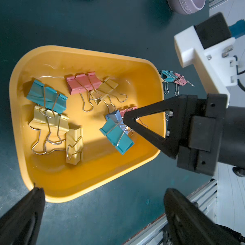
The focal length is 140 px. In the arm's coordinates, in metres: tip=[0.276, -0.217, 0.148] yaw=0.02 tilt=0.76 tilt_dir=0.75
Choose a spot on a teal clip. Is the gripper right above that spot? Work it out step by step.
Teal clip: pixel (116, 135)
Where the gripper would land: (52, 156)
Error right in the picture ≈ 0.074 m
Error up in the picture ≈ 0.030 m
Picture right, in the arm's axes = (cos(yaw), sin(yaw)) = (cos(0.02), sin(0.02)) = (1.000, 0.020)
Picture up, in the arm's axes = (-sin(yaw), cos(yaw)) = (-0.020, 1.000)
Move = error right × picture right + error up × picture up = 0.074 × (1.000, 0.020) + 0.030 × (-0.020, 1.000) = (0.073, 0.031) m
New position = tip + move = (0.276, -0.217) + (0.073, 0.031) = (0.349, -0.186) m
Distance to move = √(0.073² + 0.031²) = 0.079 m
Lined up (within 0.02 m)? 0.079 ≥ 0.02, so no
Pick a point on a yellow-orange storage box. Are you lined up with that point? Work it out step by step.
Yellow-orange storage box: pixel (87, 182)
Where the gripper would land: (52, 156)
Error right in the picture ≈ 0.030 m
Error up in the picture ≈ -0.027 m
Picture right, in the arm's axes = (cos(yaw), sin(yaw)) = (cos(0.02), sin(0.02)) = (1.000, 0.020)
Picture up, in the arm's axes = (-sin(yaw), cos(yaw)) = (-0.020, 1.000)
Move = error right × picture right + error up × picture up = 0.030 × (1.000, 0.020) + (-0.027) × (-0.020, 1.000) = (0.031, -0.026) m
New position = tip + move = (0.276, -0.217) + (0.031, -0.026) = (0.307, -0.243) m
Distance to move = √(0.031² + (-0.026)²) = 0.040 m
Lined up (within 0.02 m)? 0.040 ≥ 0.02, so no
